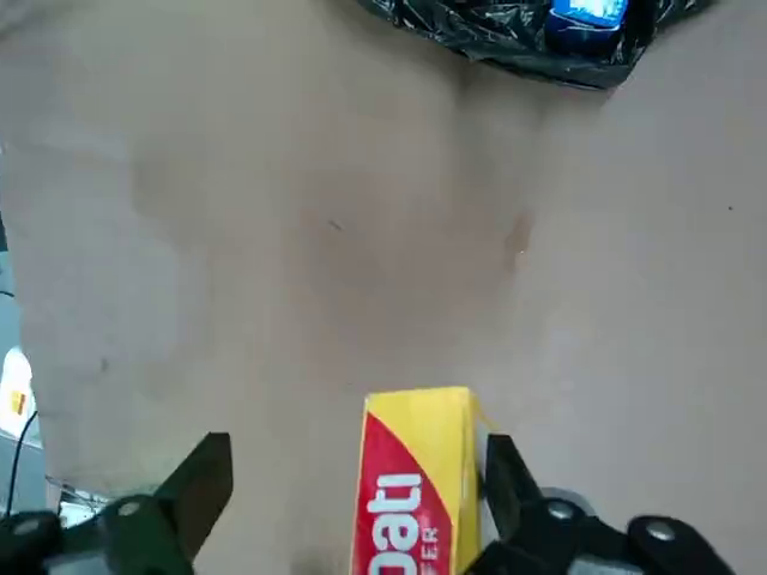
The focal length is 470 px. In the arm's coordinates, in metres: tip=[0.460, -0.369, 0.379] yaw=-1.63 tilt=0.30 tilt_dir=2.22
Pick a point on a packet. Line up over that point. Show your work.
Packet: at (414, 479)
Spot straight below the gripper: (463, 232)
Gap right in the picture ~ 0.022 m (measured parallel to the ground, though from here the point appears left of the landing spot)
Gap up in the picture ~ 0.004 m
Picture right, in the arm's axes = (cos(yaw), sin(yaw)) = (cos(-1.63), sin(-1.63)) = (-0.059, -0.998)
Picture up, in the arm's axes = (-sin(yaw), cos(yaw)) = (0.998, -0.059)
Move = gap right * picture right + gap up * picture up = 0.022 * (-0.059, -0.998) + 0.004 * (0.998, -0.059) = (0.003, -0.022) m
Goal = tip + move = (0.460, -0.369) + (0.003, -0.022) = (0.463, -0.391) m
Length of the move = sqrt(0.003**2 + (-0.022)**2) = 0.022 m
Lined up before moving (within 0.02 m)? 0.022 >= 0.02, so no
